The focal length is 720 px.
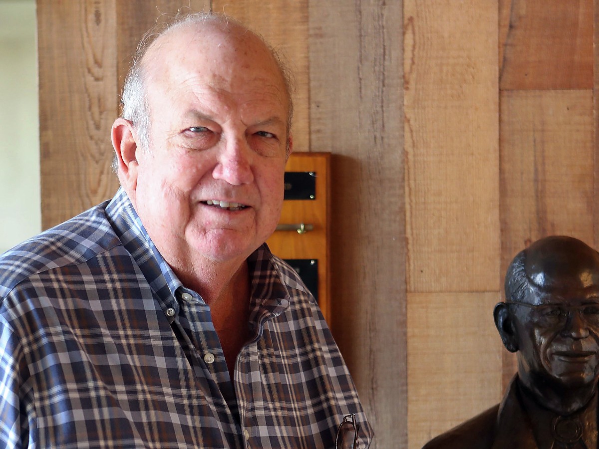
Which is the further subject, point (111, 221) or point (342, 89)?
point (342, 89)

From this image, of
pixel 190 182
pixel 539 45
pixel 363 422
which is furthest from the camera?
pixel 539 45

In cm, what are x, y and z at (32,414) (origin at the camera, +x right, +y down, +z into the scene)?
(-30, 21, 81)

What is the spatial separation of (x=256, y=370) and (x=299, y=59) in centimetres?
85

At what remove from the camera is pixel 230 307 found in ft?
3.62

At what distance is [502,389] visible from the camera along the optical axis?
166 centimetres

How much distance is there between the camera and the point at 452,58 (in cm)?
163

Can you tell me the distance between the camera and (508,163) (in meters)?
1.64

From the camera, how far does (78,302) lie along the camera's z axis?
2.93ft

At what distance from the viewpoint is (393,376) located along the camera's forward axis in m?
1.65

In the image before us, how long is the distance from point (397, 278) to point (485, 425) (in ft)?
1.45

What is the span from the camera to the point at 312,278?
159 centimetres

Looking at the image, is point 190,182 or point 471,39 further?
point 471,39

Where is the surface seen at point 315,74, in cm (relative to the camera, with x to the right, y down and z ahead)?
(4, -34, 164)

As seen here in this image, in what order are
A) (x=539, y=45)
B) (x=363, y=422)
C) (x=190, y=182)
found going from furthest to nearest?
(x=539, y=45), (x=363, y=422), (x=190, y=182)

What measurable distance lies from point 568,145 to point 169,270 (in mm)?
1056

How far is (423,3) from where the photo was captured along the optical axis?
1632mm

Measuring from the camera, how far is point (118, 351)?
90cm

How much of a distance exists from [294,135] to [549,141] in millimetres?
576

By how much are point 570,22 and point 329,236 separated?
0.72 metres

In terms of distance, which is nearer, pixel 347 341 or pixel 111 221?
pixel 111 221

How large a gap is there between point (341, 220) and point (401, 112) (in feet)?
0.91

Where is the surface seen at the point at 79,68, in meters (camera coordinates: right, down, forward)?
(-0.50, -0.35, 1.63)
